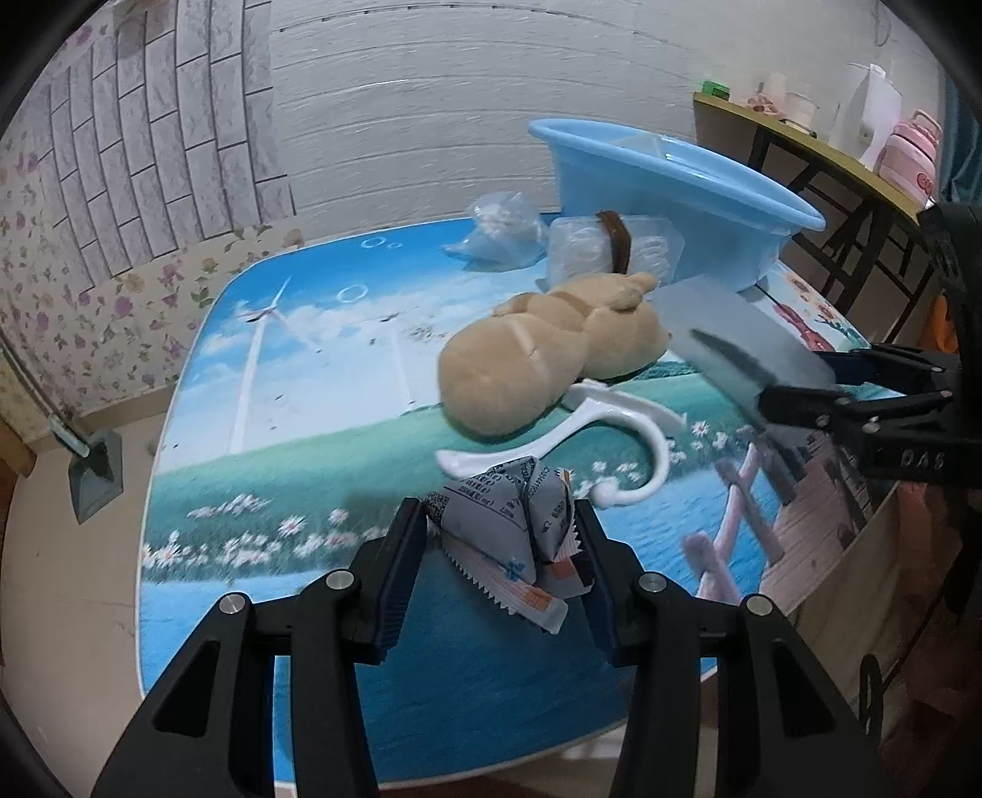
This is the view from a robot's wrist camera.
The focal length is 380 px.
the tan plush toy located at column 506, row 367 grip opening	41 millimetres
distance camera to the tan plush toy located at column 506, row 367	134 millimetres
